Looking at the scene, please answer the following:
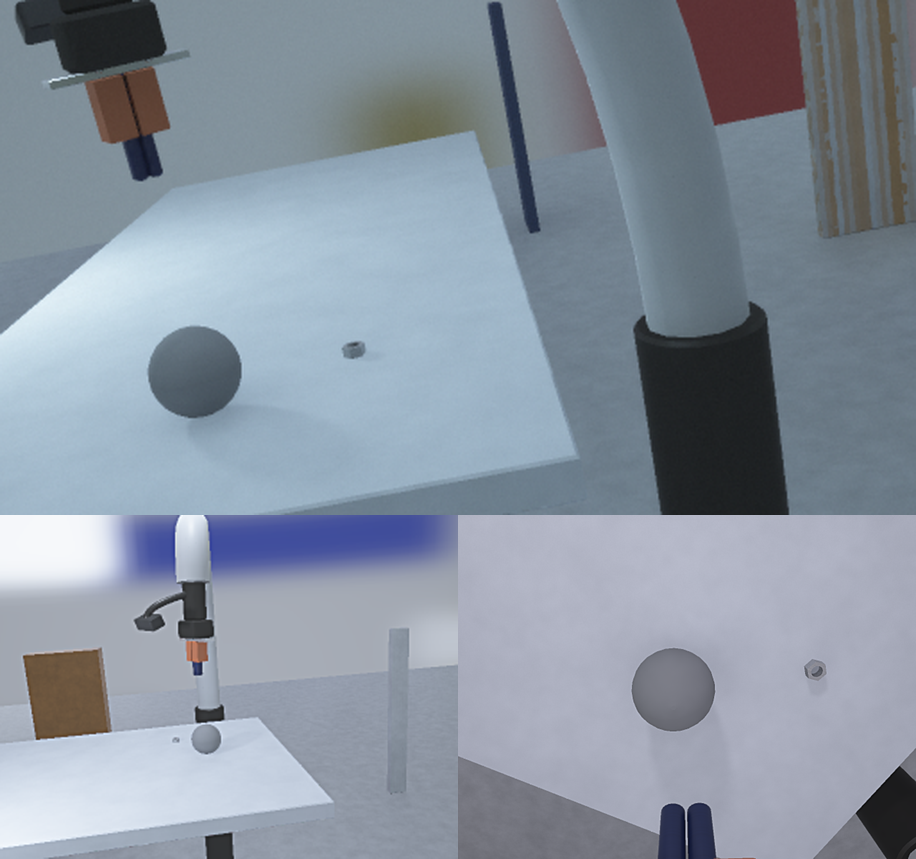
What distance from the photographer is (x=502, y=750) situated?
32.7 cm

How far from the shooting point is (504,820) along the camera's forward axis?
1267 millimetres

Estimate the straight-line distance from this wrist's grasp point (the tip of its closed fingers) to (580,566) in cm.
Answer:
21.3

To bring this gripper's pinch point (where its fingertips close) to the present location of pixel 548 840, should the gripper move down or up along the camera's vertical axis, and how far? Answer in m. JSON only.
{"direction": "down", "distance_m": 0.540}

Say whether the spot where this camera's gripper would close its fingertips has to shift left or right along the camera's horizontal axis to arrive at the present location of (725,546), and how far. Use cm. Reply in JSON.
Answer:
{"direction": "right", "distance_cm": 3.0}

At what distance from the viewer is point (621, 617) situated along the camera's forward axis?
0.927ft

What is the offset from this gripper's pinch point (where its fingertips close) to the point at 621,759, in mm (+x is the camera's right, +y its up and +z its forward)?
(-65, -19, 198)

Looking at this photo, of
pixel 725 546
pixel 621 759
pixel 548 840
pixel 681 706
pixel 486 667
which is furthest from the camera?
pixel 548 840

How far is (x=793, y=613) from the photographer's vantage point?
28.7cm

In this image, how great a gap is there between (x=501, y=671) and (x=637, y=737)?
5.29 inches

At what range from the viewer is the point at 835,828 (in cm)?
38.1

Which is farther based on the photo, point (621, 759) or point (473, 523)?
point (621, 759)

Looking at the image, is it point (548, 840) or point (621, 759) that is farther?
point (548, 840)

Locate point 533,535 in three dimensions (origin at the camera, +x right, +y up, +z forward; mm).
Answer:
(-116, 115, 257)

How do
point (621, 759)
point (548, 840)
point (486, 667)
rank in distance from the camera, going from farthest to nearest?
point (548, 840) → point (621, 759) → point (486, 667)

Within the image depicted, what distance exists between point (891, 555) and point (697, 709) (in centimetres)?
20.0

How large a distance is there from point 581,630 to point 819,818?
318 millimetres

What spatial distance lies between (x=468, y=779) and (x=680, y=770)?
1.167 m

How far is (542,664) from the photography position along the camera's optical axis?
296mm

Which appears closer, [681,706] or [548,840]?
[681,706]

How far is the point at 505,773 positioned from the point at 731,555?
0.296 meters

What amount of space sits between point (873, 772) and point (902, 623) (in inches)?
6.12

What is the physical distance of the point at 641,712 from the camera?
257 mm

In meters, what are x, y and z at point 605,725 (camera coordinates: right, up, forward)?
(-0.077, -0.036, 0.321)

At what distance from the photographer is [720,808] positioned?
1.194 ft

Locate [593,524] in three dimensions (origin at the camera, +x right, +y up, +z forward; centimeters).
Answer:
(-7.1, 12.2, 25.5)

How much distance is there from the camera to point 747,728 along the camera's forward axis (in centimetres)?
32.8
